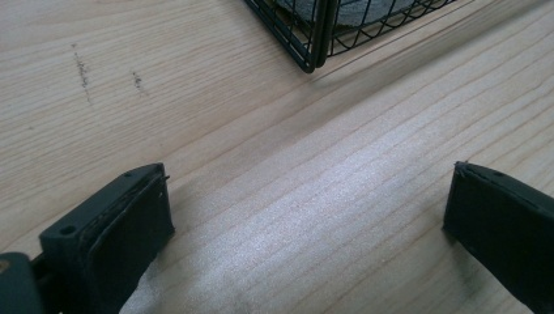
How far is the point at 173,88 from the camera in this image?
125 mm

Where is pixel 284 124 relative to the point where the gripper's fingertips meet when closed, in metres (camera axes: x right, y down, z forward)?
(-0.007, -0.021, 0.002)

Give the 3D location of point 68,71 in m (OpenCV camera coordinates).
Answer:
(-0.096, -0.039, 0.129)

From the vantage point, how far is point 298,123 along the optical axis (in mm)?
116

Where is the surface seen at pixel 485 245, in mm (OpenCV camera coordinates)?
(53, 23, 72)

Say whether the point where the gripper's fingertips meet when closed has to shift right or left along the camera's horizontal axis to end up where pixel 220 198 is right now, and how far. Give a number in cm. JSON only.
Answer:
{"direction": "left", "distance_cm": 3.0}

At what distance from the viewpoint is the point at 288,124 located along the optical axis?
116 millimetres

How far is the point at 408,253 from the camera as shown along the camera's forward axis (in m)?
0.093

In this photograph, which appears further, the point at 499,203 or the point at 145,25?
the point at 145,25

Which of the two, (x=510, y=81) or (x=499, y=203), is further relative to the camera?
(x=510, y=81)

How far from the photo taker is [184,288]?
8.9 cm

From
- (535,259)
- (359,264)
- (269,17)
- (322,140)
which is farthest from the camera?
(269,17)

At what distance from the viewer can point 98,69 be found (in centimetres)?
12.9

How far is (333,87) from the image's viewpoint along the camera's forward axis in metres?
0.124

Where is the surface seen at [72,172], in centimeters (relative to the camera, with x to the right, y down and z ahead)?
(-7.8, 0.6, 10.7)

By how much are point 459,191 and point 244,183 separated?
68 mm

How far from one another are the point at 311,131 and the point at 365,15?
0.064 meters

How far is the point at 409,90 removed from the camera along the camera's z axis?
0.403ft

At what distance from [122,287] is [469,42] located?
169 mm

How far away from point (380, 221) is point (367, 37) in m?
0.090

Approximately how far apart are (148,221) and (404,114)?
0.103m

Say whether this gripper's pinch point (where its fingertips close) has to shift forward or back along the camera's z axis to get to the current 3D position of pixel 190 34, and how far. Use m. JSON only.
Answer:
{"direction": "forward", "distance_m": 0.026}

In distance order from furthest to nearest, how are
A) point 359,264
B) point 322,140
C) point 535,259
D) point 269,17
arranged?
point 269,17
point 322,140
point 359,264
point 535,259

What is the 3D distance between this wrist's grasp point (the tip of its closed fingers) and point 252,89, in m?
0.043

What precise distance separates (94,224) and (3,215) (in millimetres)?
75

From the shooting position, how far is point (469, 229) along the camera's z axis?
0.077 metres
